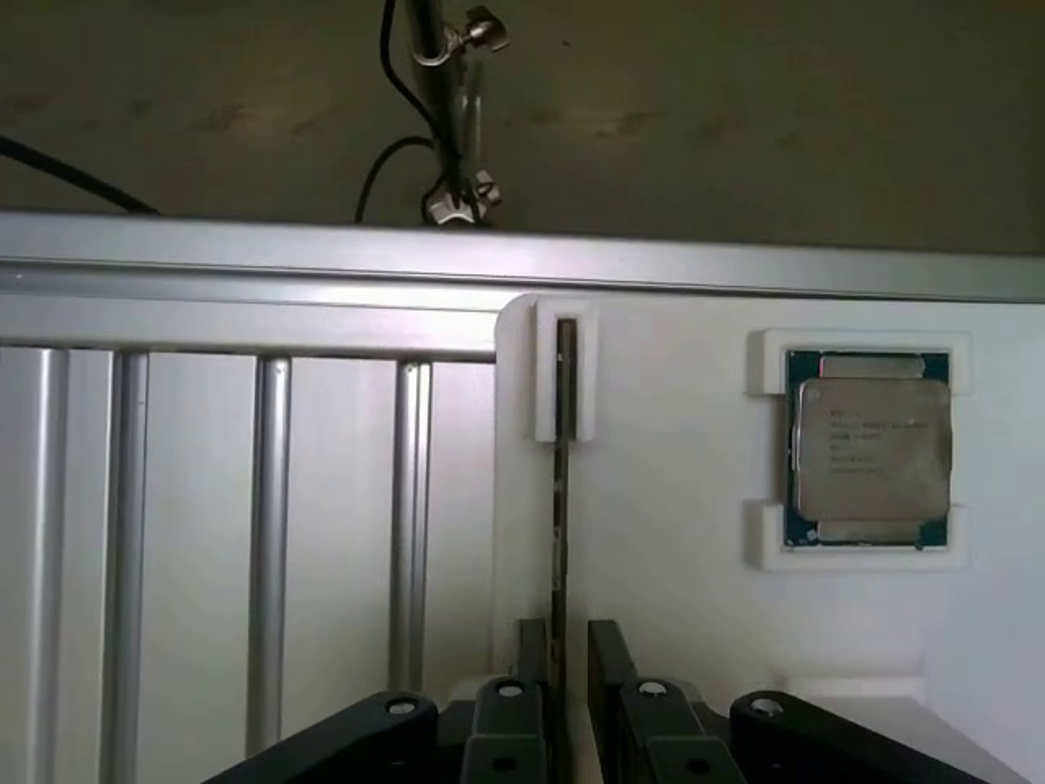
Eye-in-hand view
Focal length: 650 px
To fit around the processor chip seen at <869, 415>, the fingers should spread 1.7 inches.
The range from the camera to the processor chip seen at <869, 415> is 6.7 inches.
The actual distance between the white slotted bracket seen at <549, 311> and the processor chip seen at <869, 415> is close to 3.5 inches.
